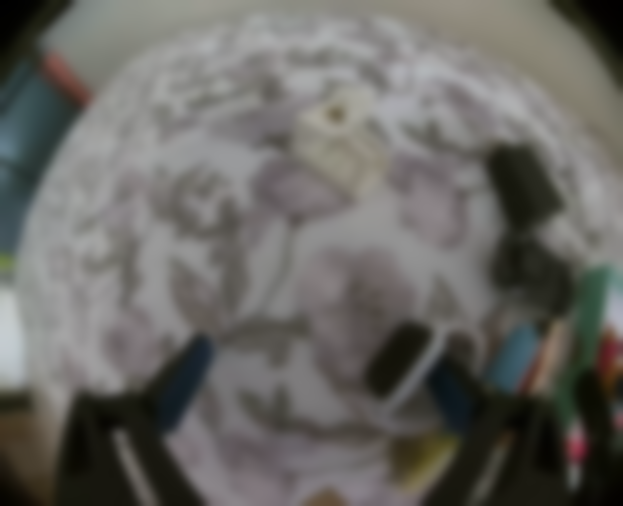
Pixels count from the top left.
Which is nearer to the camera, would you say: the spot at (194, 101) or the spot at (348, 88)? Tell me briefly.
The spot at (348, 88) sits closer.

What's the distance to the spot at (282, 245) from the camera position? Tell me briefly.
About 129 mm.

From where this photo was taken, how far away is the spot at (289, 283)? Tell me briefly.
Maybe 124 mm.

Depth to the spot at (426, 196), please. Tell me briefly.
125 mm.

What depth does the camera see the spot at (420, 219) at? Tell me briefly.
Its depth is about 123 mm.

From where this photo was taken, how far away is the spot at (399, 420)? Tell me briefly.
Approximately 81 mm.

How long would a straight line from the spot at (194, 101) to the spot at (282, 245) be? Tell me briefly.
Estimated: 190 mm.

